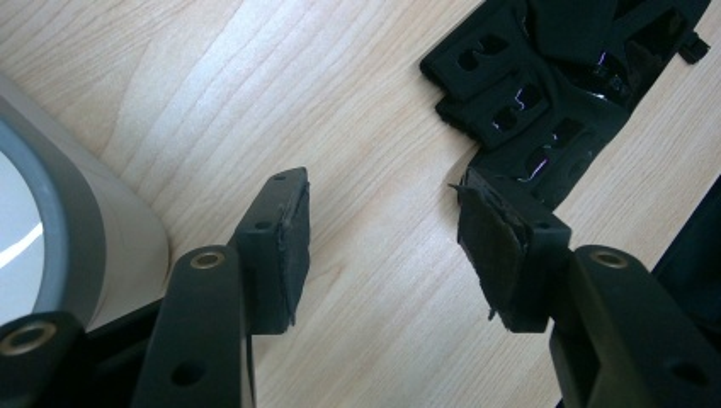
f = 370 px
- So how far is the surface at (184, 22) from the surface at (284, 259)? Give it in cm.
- About 14.7 cm.
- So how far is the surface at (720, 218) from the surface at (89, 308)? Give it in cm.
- About 28.9 cm.
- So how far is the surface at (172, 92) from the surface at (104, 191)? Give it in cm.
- About 7.0 cm.
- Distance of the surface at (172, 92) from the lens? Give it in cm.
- About 16.7 cm.
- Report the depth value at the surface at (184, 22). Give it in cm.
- About 17.1 cm.
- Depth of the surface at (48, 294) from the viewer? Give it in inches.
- About 2.8 in.
